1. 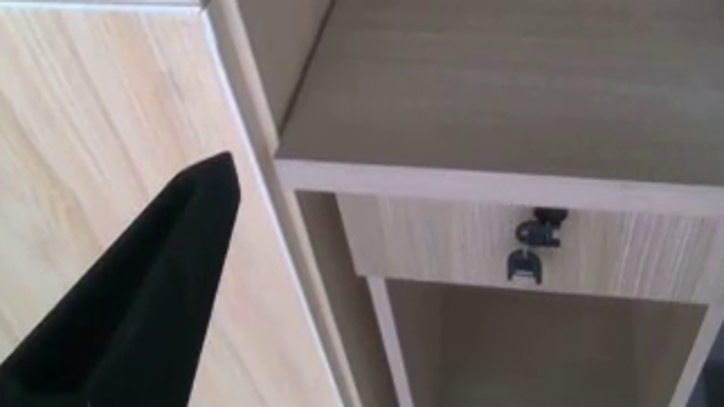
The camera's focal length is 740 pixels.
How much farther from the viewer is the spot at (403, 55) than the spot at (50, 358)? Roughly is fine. 41 centimeters
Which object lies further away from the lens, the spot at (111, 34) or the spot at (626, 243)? The spot at (626, 243)
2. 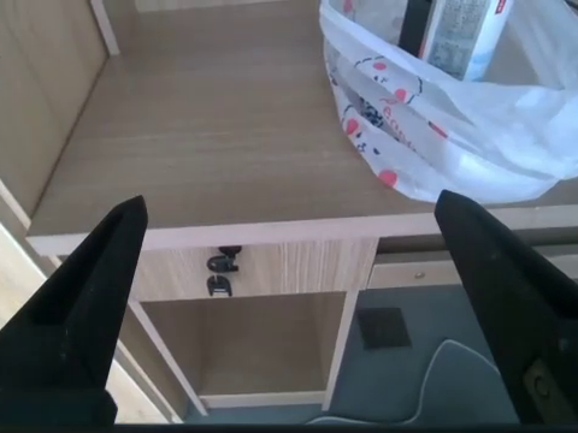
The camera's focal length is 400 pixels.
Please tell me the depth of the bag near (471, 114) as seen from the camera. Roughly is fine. 26 centimeters
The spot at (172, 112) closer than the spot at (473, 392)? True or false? True
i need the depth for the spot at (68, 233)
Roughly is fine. 32 centimeters
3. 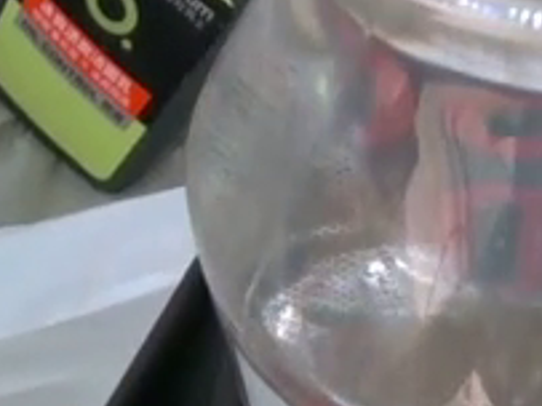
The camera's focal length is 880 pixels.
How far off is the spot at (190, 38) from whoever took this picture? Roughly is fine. 23 centimeters
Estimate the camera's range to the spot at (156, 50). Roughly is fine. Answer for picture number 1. 40 centimeters
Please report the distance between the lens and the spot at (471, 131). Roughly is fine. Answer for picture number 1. 45 centimeters
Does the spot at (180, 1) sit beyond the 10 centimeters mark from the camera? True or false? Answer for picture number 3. True
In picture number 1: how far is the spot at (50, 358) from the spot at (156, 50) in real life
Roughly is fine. 33 centimeters
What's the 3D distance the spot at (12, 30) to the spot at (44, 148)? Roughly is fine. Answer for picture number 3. 4 centimeters
